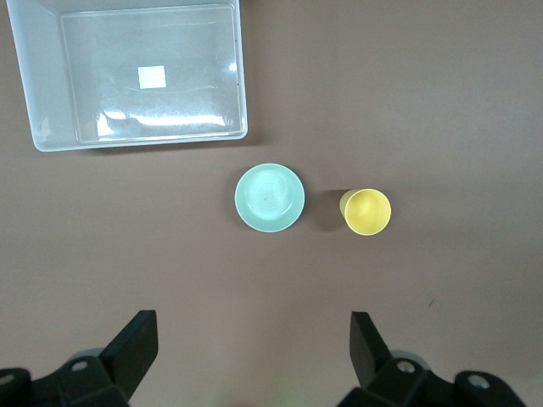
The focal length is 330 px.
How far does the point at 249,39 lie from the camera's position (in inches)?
22.07

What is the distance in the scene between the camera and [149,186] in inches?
23.51

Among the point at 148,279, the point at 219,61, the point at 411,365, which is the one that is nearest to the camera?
the point at 411,365

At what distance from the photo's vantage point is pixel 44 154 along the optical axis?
0.58 meters

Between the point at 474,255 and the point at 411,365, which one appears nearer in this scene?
the point at 411,365

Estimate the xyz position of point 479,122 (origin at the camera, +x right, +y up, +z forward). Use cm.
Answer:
(37.4, 15.4, 59.3)

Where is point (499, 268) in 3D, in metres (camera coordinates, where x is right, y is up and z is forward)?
(0.442, -0.120, 0.639)

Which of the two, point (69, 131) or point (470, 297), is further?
point (470, 297)

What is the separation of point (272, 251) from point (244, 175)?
15.9cm

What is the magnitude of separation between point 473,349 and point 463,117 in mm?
466

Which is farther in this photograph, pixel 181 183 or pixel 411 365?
pixel 181 183

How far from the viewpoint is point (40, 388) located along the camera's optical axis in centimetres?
10.2

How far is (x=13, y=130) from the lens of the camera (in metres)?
0.57

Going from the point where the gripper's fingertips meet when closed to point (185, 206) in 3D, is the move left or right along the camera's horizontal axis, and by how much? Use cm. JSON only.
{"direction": "left", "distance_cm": 15.3}

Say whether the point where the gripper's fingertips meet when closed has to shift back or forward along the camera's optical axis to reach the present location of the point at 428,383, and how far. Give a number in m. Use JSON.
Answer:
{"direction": "back", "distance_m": 0.064}

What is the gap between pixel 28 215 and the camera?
59.8 cm

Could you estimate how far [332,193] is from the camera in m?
0.61

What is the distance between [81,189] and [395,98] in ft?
1.93

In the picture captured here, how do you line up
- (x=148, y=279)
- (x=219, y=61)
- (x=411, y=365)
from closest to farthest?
1. (x=411, y=365)
2. (x=219, y=61)
3. (x=148, y=279)

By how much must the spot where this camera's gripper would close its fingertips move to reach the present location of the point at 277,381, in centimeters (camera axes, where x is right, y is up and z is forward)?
(1.8, -29.3, 50.2)

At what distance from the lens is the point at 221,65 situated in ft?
1.86

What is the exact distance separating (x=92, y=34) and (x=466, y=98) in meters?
0.66

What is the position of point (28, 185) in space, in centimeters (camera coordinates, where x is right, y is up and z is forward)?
(-44.4, 4.0, 58.9)

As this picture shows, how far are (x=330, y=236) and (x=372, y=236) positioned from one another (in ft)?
0.27

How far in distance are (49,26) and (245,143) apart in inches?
14.36

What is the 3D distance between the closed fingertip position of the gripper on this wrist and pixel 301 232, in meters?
0.46

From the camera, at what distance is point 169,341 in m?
0.65
